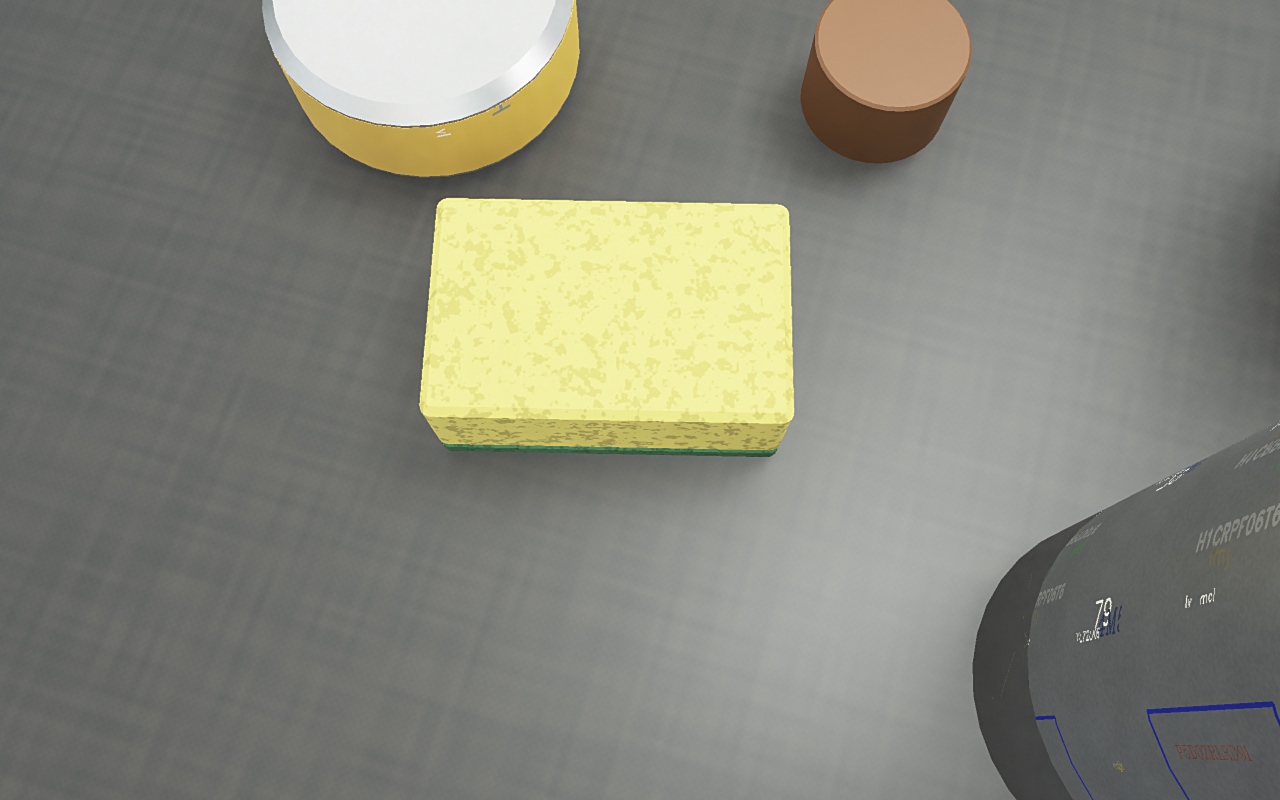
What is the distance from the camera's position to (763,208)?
0.880ft

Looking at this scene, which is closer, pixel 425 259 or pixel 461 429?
pixel 461 429

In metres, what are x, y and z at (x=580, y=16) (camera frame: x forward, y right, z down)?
(0.326, -0.018, -0.117)

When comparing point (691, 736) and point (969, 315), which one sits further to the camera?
point (969, 315)

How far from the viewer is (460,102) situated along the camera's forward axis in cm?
27.8

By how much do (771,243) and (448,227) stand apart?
0.080 metres

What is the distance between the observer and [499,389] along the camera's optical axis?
253mm

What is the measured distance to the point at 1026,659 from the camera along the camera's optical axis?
0.230m

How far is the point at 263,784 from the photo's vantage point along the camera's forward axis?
0.849ft

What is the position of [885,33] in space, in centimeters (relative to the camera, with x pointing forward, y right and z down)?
(29.1, 6.7, -10.0)

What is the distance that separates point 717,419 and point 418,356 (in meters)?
0.090

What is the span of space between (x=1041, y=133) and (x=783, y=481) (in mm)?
132

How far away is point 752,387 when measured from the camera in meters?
0.254

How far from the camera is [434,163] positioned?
11.70 inches

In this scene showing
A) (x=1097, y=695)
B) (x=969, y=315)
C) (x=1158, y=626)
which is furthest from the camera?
(x=969, y=315)

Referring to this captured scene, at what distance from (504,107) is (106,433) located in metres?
0.137

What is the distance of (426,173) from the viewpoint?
11.89 inches
